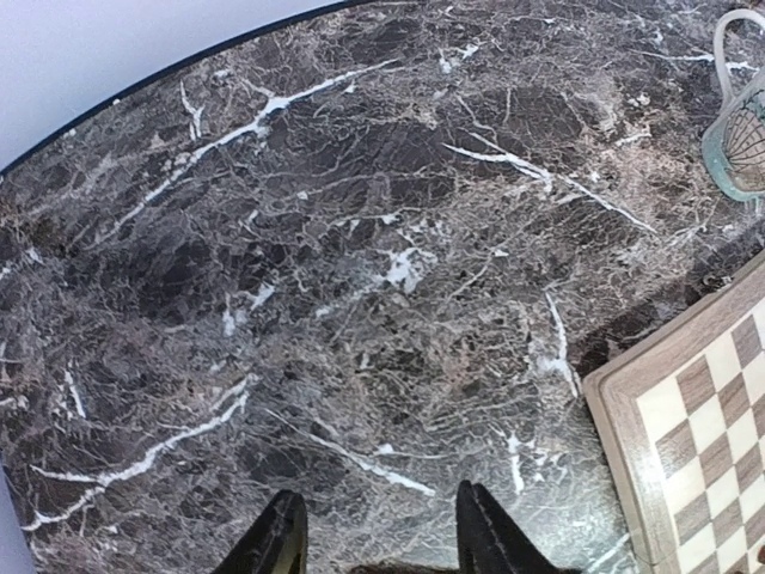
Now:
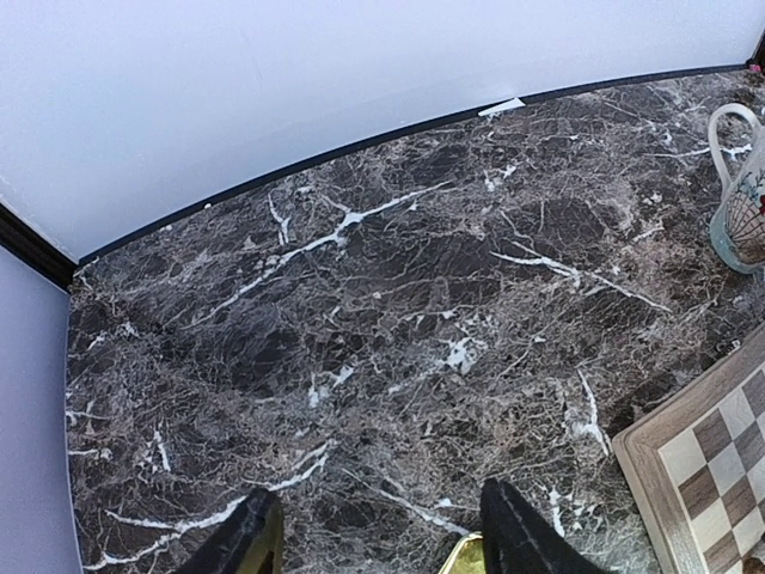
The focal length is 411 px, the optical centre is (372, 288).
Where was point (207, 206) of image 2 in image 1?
[115, 102]
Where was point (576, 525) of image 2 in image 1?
[537, 476]
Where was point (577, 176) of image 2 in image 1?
[552, 63]
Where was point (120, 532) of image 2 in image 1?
[47, 488]
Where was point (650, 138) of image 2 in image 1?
[639, 33]
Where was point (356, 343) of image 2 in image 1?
[277, 255]
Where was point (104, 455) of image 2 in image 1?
[21, 403]
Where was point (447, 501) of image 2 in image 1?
[388, 448]
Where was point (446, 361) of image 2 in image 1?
[386, 277]
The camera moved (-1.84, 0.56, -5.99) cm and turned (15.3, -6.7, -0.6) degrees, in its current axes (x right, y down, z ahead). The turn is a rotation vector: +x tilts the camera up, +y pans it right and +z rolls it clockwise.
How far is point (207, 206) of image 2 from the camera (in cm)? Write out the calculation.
Same point in image 1: (115, 102)
Lens distortion: too large to triangulate
Depth by eye ≈ 44.6 cm
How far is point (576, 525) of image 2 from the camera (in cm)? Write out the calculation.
Same point in image 1: (537, 476)
Lens distortion: too large to triangulate
Depth by eye ≈ 23.3 cm
